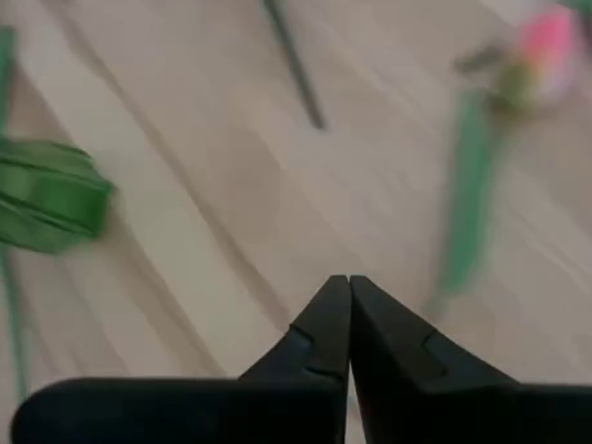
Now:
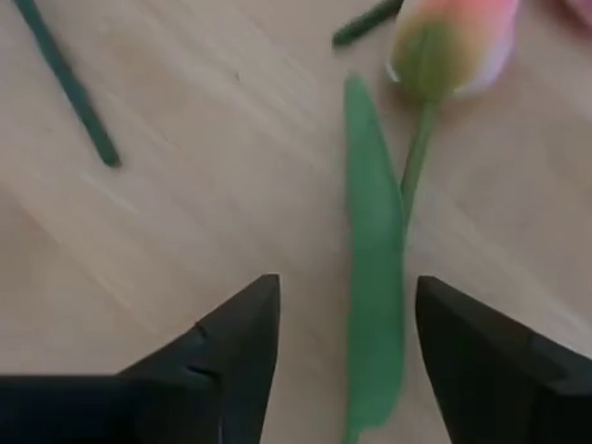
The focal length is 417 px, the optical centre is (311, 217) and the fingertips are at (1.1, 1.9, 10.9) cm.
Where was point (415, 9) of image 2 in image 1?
[514, 59]
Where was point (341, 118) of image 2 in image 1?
[456, 115]
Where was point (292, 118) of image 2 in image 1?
[426, 109]
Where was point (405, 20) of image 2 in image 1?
[507, 65]
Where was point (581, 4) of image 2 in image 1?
out of view
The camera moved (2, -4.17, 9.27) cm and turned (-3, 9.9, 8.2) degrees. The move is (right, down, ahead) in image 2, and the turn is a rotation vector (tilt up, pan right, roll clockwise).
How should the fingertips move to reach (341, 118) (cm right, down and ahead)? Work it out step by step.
In image 1: (456, 115)
Lens distortion: small
Corrected for the turn = (456, 115) rotated by (3, -9.9, -8.2) degrees = (364, 82)
Shift in y = 82 - 118 = -36 px
Pixels from centre = 82 - 217 = -135 px
Depth = (focal length * move down - pixels from centre * move ahead) / shift = (417 * (-4.17) - (-135) * 9.27) / (-36) = (-1738.89 - (-1251.45)) / (-36) = -487.44 / (-36) = 13.5 cm
Right of the camera = (x - centre x) * depth / focal length = (341 - 311) * 13.5 / 417 = 1.0 cm
Down from the camera = (y - centre y) * depth / focal length = (118 - 217) * 13.5 / 417 = -3.2 cm
From the fingertips = (right, down, depth) - fingertips = (1.0, -3.2, 13.5) - (1.1, 1.9, 10.9) = (-0.1, -5.1, 2.6) cm
Is that point where the fingertips would close? no
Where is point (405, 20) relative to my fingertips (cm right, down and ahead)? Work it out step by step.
In image 1: (507, 65)
Lens distortion: small
Corrected for the turn = (507, 65) rotated by (3, -9.9, -8.2) degrees = (405, 29)
Shift in y = 29 - 20 = 9 px, too small to triangulate
Depth by eye: about 10.6 cm
Right of the camera = (x - centre x) * depth / focal length = (405 - 311) * 10.6 / 417 = 2.4 cm
Down from the camera = (y - centre y) * depth / focal length = (20 - 217) * 10.6 / 417 = -5.0 cm
From the fingertips = (right, down, depth) - fingertips = (2.4, -5.0, 10.6) - (1.1, 1.9, 10.9) = (1.3, -6.9, -0.3) cm
Is that point where the fingertips would close? no
